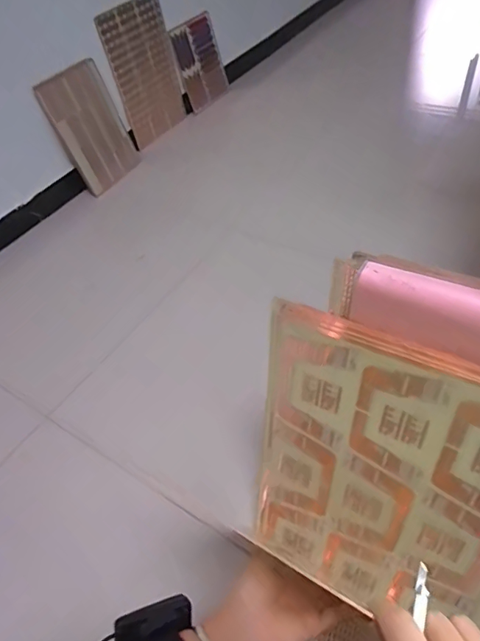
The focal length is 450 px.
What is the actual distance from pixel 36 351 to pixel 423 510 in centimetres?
144.7

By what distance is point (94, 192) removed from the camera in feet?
5.582

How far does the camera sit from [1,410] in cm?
135.8

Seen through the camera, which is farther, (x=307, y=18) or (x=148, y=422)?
(x=307, y=18)

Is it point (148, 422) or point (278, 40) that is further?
point (278, 40)

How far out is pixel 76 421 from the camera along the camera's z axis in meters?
1.166

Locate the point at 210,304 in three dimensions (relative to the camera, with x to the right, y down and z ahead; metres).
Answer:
(-0.086, -0.046, 1.312)

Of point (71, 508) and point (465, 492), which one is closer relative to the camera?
point (465, 492)

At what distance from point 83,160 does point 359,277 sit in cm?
143.9

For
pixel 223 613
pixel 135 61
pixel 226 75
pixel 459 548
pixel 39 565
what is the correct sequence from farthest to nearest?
pixel 226 75 > pixel 135 61 > pixel 39 565 > pixel 459 548 > pixel 223 613

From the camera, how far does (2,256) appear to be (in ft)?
4.981

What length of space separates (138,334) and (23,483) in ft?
1.538

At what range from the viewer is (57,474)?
1.176 meters

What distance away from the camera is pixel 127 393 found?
1.223m

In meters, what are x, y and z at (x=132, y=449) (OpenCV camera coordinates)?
(-0.296, 0.355, 1.257)

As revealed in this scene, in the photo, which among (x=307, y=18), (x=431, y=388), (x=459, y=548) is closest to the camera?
(x=431, y=388)

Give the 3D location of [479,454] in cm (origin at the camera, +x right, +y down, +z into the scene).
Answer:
(26.1, 14.7, 49.6)

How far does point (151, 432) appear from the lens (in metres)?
1.276

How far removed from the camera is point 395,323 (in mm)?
488

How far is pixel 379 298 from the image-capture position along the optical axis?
0.461 metres

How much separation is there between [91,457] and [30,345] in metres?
0.598

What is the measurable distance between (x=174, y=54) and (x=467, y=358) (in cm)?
186.1

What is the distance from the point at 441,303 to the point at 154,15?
5.991 ft
